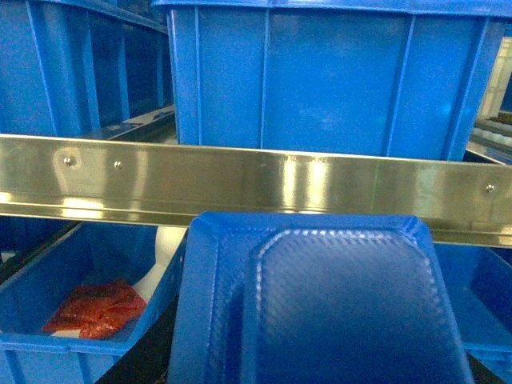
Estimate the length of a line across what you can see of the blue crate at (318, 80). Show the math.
Physical size ~ 30.8 cm
Opposite edges: (173, 80), (486, 80)
Apparent size = 486 - 173 = 313 px
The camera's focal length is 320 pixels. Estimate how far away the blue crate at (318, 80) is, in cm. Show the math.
Depth = focal length * physical size / apparent size = 320 * 30.8 / 313 = 31.5 cm
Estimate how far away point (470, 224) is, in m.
0.337
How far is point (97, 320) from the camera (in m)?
0.787
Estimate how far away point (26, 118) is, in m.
0.354
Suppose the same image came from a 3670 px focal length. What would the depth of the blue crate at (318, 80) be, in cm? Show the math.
Depth = focal length * physical size / apparent size = 3670 * 30.8 / 313 = 361.1 cm
